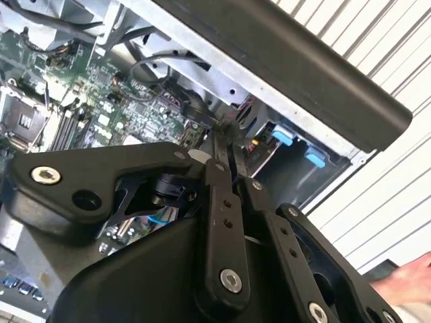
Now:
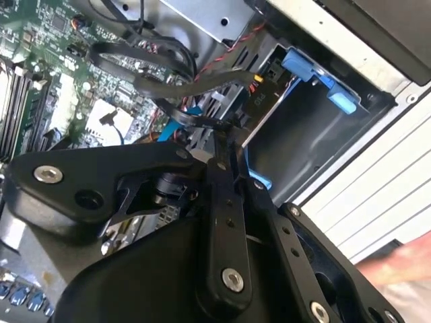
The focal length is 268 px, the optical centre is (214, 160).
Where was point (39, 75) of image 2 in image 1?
[82, 116]
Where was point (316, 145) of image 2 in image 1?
[300, 185]
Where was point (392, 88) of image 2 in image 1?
[348, 154]
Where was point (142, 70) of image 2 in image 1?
[166, 115]
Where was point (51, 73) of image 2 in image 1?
[92, 114]
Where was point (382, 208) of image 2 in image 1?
[371, 232]
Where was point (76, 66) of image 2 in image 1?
[112, 110]
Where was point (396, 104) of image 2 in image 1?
[352, 164]
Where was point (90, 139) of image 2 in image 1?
hidden
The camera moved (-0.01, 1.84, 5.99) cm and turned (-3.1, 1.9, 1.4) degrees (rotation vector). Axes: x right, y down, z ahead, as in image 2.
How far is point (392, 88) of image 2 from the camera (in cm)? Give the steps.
Same point in image 1: (348, 154)
Lens distortion: small
Without the rotation = (348, 154) rotated by (3.1, -1.9, -1.4) degrees = (337, 137)
Parallax in x = 337 − 392 = -55 px
Pixels from centre = 337 − 214 = 123 px
Depth = (focal length × move right − pixels from centre × move ahead) ÷ parallax = (268 × (-0.01) − 123 × 5.99) ÷ (-55) = (-2.68 − 736.77) ÷ (-55) = -739.45 ÷ (-55) = 13.4 cm
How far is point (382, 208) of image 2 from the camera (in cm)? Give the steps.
Same point in image 1: (371, 232)
Lens distortion: small
Without the rotation = (371, 232) rotated by (3.1, -1.9, -1.4) degrees = (359, 212)
Parallax in x = 359 − 382 = -23 px
Pixels from centre = 359 − 214 = 145 px
Depth = (focal length × move right − pixels from centre × move ahead) ÷ parallax = (268 × (-0.01) − 145 × 5.99) ÷ (-23) = (-2.68 − 868.55) ÷ (-23) = -871.23 ÷ (-23) = 37.9 cm
